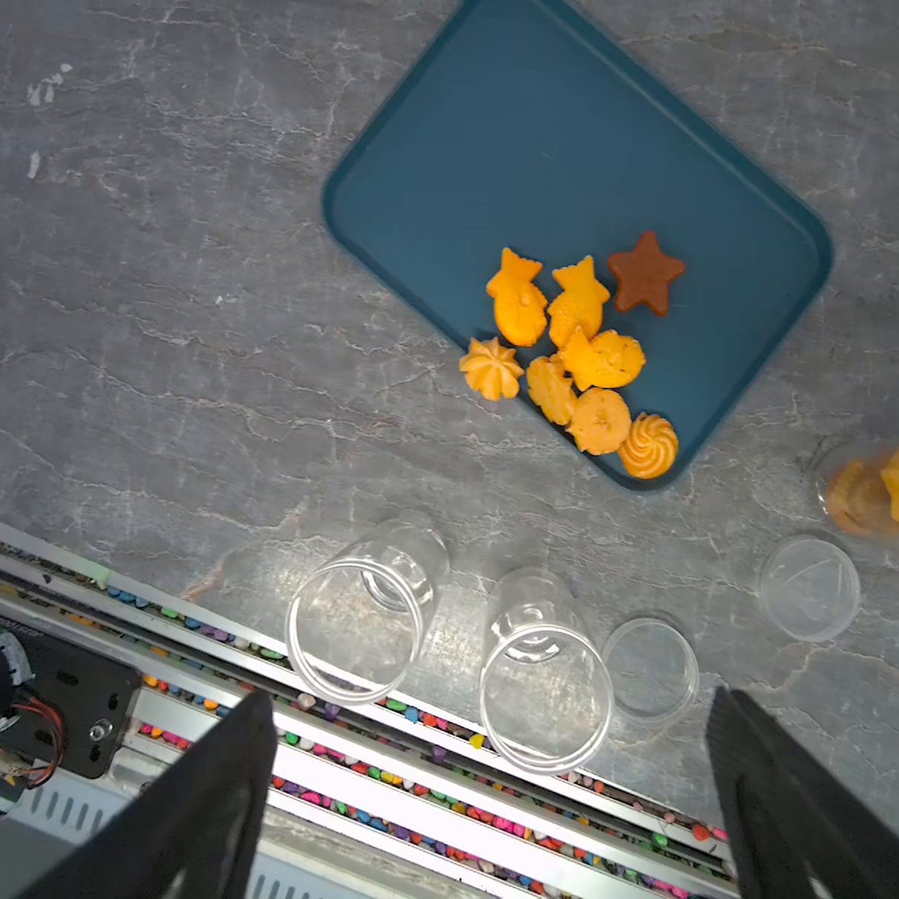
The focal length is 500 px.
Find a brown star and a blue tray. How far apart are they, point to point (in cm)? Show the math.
Brown star: pixel (646, 274), depth ≈ 33.7 cm
Blue tray: pixel (532, 156), depth ≈ 35.6 cm
Gap across the image ≈ 11.2 cm
Depth gap = 35.6 − 33.7 = 1.9 cm
Distance = √(gap across the image² + depth gap²) = √(11.2² + 1.9²) = 11.4 cm
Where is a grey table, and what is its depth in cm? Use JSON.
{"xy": [82, 312], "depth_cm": 35.6}
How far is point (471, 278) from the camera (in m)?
0.354
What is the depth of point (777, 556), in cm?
34.8
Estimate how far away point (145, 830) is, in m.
0.066
